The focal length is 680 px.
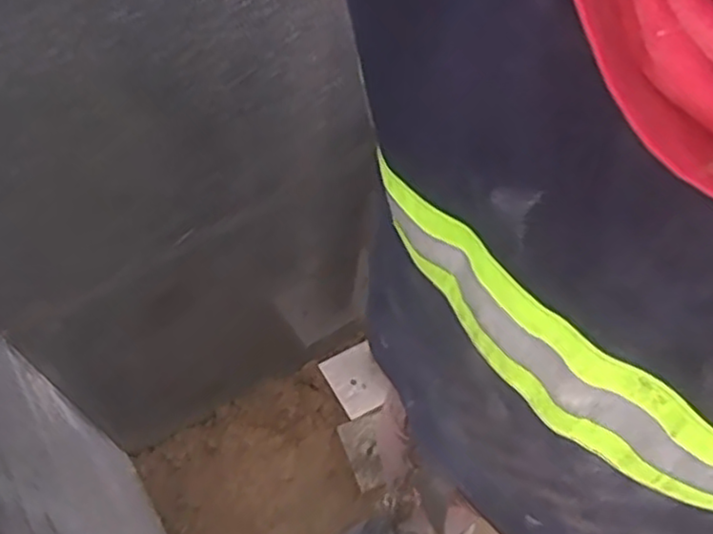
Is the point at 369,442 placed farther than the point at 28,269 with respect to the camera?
Yes

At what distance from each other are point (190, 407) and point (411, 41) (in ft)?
3.875

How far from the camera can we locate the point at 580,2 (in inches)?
6.84

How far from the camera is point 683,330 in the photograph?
227 mm

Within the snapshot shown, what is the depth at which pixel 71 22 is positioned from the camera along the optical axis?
0.567 meters

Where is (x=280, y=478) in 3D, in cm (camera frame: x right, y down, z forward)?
(-15.0, 41.7, 130.6)

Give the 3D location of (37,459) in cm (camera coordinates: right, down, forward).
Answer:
(-32.8, 19.8, 66.8)

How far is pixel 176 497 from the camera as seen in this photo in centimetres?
123.2

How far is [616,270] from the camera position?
228mm

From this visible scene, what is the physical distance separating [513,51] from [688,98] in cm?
6.2

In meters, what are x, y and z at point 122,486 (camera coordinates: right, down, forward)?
(-0.373, 0.350, 1.038)

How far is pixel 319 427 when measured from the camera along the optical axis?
1349 millimetres

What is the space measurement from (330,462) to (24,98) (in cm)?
90.2

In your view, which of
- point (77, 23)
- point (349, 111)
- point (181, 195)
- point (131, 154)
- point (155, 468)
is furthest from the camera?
point (155, 468)

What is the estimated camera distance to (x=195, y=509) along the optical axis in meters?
1.231

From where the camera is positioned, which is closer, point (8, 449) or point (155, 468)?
point (8, 449)

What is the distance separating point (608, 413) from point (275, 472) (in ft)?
3.727

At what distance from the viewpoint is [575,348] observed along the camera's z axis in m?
0.254

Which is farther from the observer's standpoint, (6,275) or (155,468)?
(155,468)

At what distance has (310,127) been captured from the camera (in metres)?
0.875

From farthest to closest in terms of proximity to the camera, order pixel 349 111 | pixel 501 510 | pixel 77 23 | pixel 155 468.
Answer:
pixel 155 468
pixel 349 111
pixel 77 23
pixel 501 510

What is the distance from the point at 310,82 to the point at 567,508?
608 millimetres

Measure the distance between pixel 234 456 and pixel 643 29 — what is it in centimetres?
125.2
